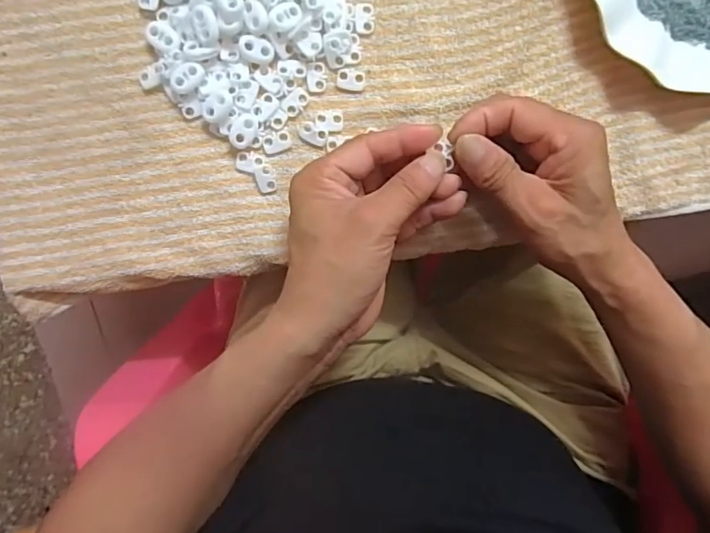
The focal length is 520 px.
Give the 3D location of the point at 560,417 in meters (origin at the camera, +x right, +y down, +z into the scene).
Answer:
(0.167, 0.122, 0.419)

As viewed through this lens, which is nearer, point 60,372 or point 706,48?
point 706,48

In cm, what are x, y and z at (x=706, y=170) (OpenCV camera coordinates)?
(24.6, -6.7, 36.2)

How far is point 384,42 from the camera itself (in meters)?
0.336

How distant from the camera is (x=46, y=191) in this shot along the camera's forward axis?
332mm

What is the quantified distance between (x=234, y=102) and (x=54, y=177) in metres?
0.126

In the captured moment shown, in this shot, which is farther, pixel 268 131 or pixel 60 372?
pixel 60 372

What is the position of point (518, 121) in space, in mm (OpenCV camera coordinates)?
(90, -80, 285)

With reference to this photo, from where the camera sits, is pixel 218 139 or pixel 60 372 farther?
pixel 60 372

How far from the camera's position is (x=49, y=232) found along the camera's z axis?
336 millimetres

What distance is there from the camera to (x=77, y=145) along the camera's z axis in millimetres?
330

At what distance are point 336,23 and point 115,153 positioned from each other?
16.4 centimetres

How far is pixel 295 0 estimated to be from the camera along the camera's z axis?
320 mm

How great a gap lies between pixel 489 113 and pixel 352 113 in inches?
3.64

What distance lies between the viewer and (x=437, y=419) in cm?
43.0

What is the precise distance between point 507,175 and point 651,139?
14.2cm

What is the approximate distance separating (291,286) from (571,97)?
0.230 metres

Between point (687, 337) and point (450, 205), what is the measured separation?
158 millimetres

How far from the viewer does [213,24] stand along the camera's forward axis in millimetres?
308

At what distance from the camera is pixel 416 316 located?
0.481m

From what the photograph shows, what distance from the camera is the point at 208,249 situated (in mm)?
344
